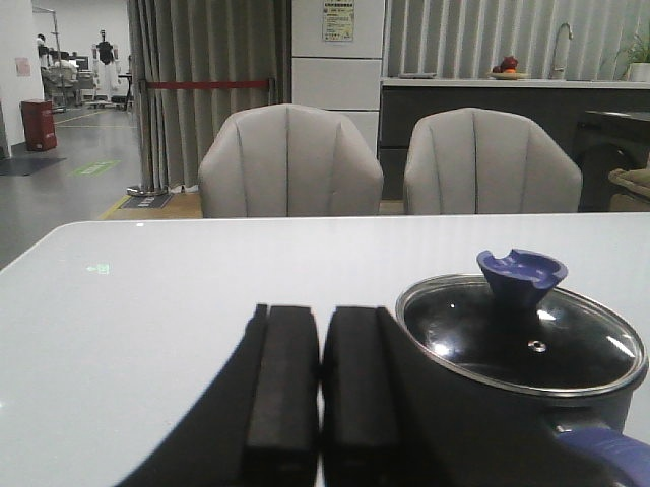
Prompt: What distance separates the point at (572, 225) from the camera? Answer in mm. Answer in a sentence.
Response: The estimated depth of the point at (572, 225) from the camera is 940mm.

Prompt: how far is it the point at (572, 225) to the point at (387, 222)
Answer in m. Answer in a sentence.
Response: The straight-line distance between the point at (572, 225) and the point at (387, 222) is 0.346m.

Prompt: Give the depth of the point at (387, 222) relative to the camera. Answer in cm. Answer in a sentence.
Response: The point at (387, 222) is at a depth of 93.3cm.

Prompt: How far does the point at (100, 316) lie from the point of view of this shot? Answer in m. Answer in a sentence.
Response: From where the picture was taken, the point at (100, 316) is about 0.561m away.

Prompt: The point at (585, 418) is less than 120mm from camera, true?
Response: Nope

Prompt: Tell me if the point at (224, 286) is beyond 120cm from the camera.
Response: Nope

